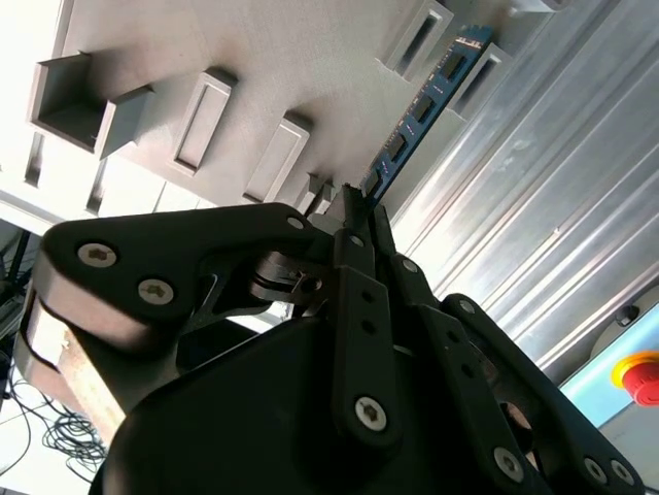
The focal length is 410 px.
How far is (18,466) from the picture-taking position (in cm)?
156.8

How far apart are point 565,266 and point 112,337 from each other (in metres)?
0.296

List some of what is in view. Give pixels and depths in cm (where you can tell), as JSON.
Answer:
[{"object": "slotted block", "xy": [485, 63]}, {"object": "blue-green stick", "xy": [422, 102], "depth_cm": 15.5}, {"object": "red button", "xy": [644, 375]}]

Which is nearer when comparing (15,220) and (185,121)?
(185,121)

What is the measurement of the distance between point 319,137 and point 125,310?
184 millimetres

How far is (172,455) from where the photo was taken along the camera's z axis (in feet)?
0.177

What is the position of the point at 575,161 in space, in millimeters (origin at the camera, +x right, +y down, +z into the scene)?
(151, -50, 247)

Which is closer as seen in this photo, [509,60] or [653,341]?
[509,60]

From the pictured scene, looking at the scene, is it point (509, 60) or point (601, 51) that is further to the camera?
point (601, 51)

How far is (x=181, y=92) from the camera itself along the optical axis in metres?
0.224

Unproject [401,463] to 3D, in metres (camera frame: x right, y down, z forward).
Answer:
(0.012, 0.036, 0.067)

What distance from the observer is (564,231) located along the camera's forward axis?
0.271 m

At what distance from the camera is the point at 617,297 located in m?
0.297

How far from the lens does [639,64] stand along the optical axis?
0.718 ft

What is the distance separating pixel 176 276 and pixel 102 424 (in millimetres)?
28

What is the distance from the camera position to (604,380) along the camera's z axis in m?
0.284

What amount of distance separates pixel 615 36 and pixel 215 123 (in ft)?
0.713

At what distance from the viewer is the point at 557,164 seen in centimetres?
24.8
